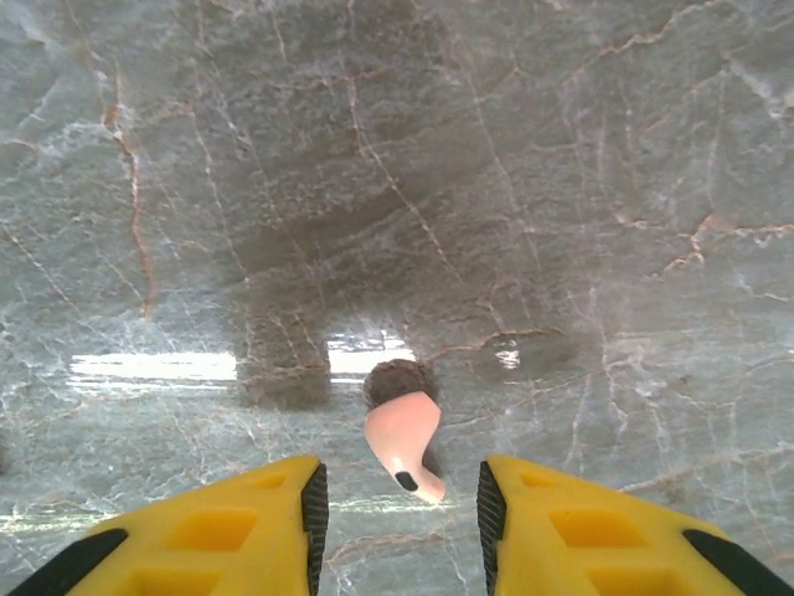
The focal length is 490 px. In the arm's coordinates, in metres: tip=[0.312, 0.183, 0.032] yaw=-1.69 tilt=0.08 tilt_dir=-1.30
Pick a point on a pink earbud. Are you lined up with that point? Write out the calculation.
Pink earbud: at (403, 441)
Spot straight below the gripper: (401, 449)
Gap right in the picture ≈ 0.001 m
Gap up in the picture ≈ 0.002 m
Picture right, in the arm's axes = (cos(yaw), sin(yaw)) = (cos(-1.69), sin(-1.69)) = (-0.119, -0.993)
Picture up, in the arm's axes = (-sin(yaw), cos(yaw)) = (0.993, -0.119)
Move = gap right × picture right + gap up × picture up = 0.001 × (-0.119, -0.993) + 0.002 × (0.993, -0.119) = (0.002, -0.001) m
Target = tip + move = (0.312, 0.183) + (0.002, -0.001) = (0.314, 0.182) m
Distance to move = √(0.002² + (-0.001)²) = 0.002 m
Lined up (within 0.02 m)? 0.002 < 0.02, so yes
